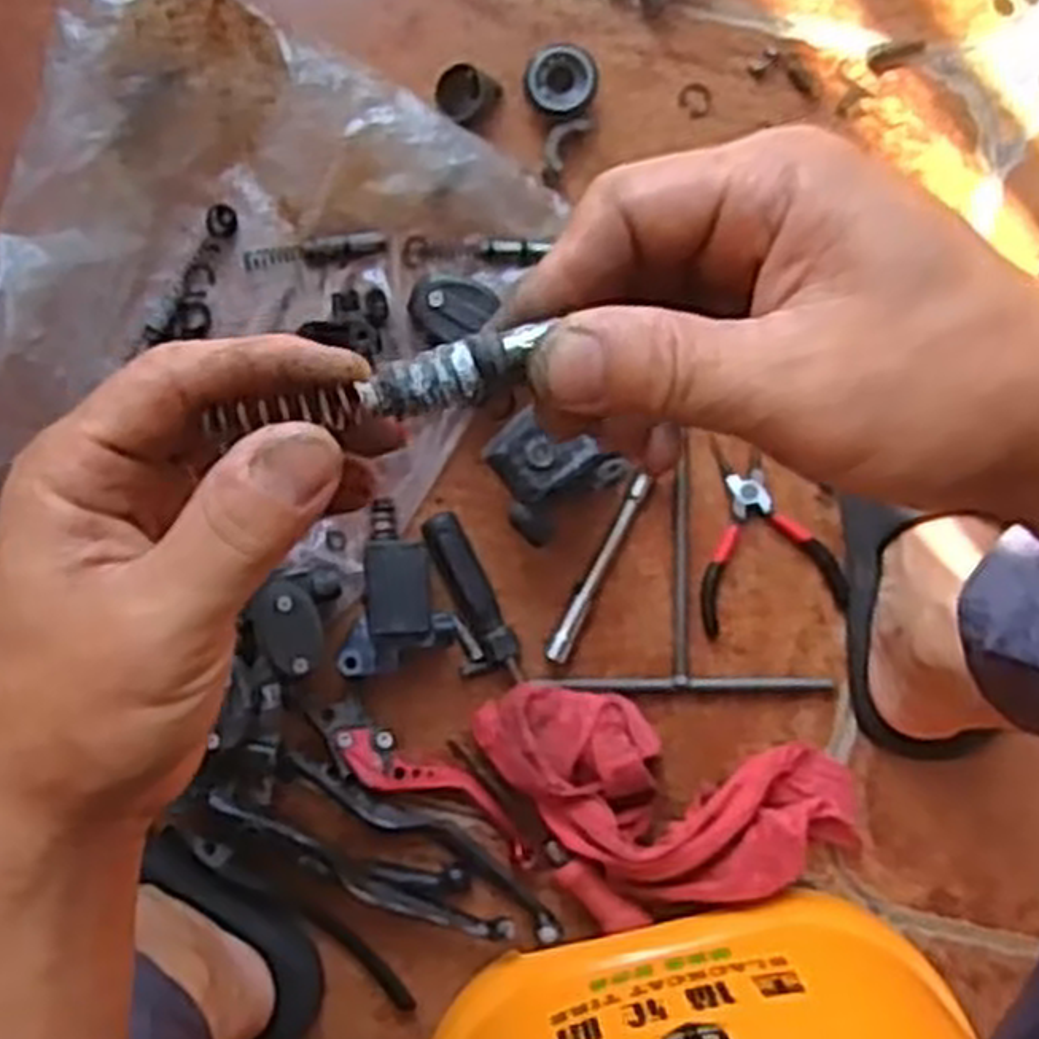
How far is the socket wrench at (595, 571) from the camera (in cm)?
76.0
